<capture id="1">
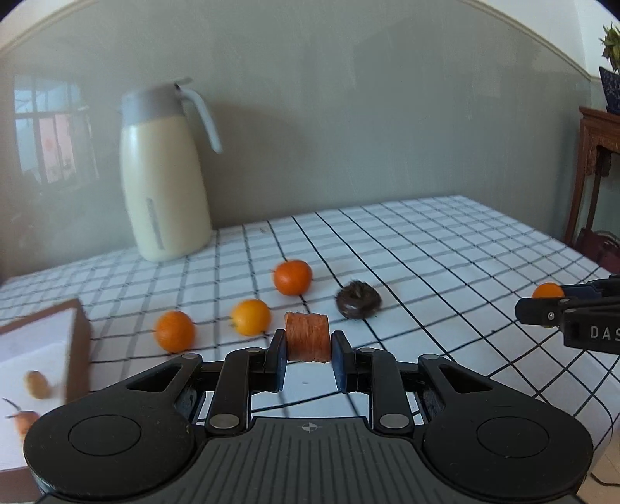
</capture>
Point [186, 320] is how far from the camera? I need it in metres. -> About 0.249m
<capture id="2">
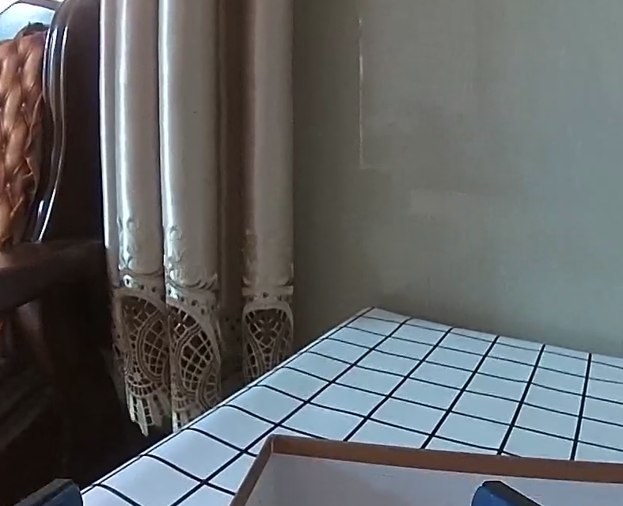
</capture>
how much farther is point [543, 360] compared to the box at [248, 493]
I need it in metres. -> About 0.265m
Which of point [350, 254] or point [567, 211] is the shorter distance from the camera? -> Point [567, 211]
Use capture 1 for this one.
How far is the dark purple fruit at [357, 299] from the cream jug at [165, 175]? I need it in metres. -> About 0.315m
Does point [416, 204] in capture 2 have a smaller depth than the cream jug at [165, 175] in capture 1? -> No
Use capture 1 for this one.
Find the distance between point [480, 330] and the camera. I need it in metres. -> About 0.246m
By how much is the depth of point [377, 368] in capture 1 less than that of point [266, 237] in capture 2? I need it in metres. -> 0.537m
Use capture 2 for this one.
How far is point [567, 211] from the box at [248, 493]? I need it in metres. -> About 0.445m
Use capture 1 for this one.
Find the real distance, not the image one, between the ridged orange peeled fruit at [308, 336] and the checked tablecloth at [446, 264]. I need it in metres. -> About 0.291m
